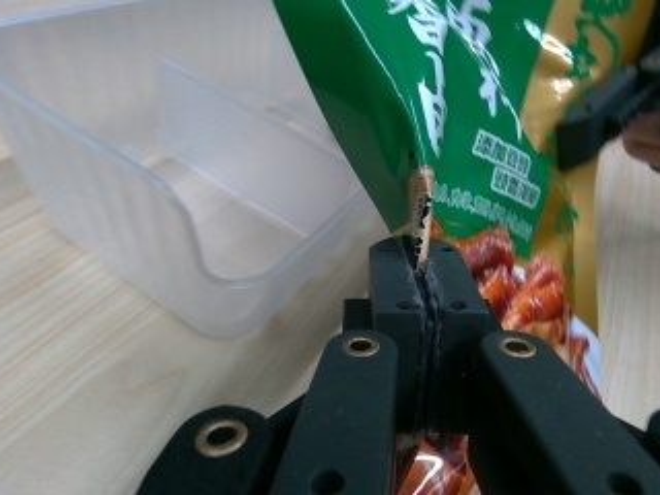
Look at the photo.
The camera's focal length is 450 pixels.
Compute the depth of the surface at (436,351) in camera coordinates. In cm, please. Seen from the camera, the surface at (436,351) lies at a depth of 7.8 cm.
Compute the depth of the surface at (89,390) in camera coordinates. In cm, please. Seen from the camera, the surface at (89,390) lies at a depth of 18.6 cm.
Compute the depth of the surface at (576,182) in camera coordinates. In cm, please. Seen from the camera, the surface at (576,182) lies at a depth of 16.0 cm.
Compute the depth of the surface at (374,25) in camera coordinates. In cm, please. Seen from the camera, the surface at (374,25) lies at a depth of 9.6 cm.
